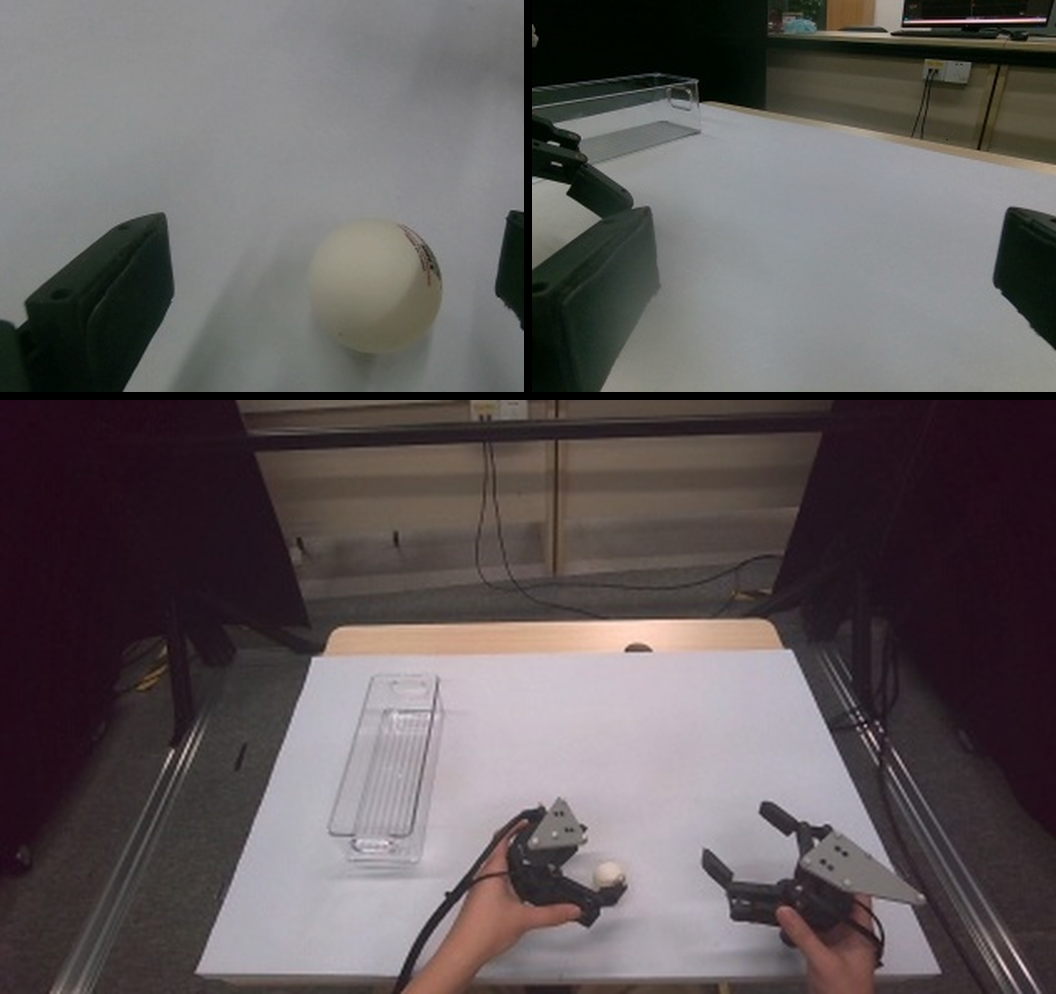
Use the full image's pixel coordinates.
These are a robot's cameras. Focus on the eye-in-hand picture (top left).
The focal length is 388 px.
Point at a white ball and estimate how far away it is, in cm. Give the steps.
Pixel: (375, 283)
Edge pixels: (309, 287), (443, 287)
Apparent size = 443 - 309 = 134 px
Actual size ≈ 3.8 cm
Depth = focal length · actual size / apparent size = 388 · 3.8 / 134 = 11.0 cm
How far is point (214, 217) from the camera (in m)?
0.153
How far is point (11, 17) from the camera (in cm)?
22.0
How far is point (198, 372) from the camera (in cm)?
11.8
